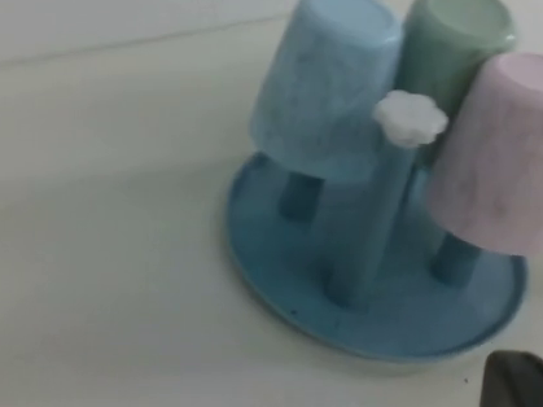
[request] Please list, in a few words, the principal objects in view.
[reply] Three cups, a stand, a pale surface
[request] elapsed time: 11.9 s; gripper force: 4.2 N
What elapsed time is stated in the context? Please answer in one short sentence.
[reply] The elapsed time is 11.9 s.
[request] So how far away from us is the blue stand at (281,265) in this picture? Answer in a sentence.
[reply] The blue stand at (281,265) sits about 46.9 cm away.
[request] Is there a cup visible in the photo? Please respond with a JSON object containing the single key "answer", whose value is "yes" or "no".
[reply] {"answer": "yes"}
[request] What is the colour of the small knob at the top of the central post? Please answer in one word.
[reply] White
